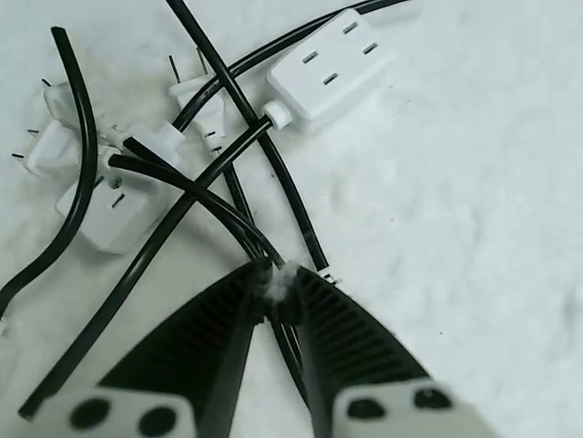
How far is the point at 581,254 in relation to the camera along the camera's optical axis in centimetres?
16.7

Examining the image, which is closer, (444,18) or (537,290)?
(537,290)

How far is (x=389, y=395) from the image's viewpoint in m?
0.08

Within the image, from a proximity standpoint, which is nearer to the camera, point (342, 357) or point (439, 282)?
point (342, 357)

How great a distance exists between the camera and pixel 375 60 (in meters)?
0.17

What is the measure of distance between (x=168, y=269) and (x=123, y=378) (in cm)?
9.9

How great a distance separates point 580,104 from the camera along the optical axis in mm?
177

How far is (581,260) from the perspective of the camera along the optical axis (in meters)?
0.17

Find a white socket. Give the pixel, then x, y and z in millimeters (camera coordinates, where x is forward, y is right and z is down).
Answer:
(333, 64), at (164, 19, -59)

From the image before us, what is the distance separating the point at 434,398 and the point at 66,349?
0.520 ft

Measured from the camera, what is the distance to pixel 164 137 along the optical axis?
17.0 cm

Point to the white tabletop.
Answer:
[474, 182]

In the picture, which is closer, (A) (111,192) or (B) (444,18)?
(A) (111,192)

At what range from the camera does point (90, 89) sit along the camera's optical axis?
0.20 metres

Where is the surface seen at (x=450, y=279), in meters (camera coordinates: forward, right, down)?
(0.170, 0.067, 0.027)

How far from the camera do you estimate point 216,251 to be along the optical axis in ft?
0.59

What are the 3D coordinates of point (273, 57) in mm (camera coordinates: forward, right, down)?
(189, -6, -71)

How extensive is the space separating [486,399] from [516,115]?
4.62 inches

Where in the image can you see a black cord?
(239, 223)

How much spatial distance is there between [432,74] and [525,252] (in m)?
0.09
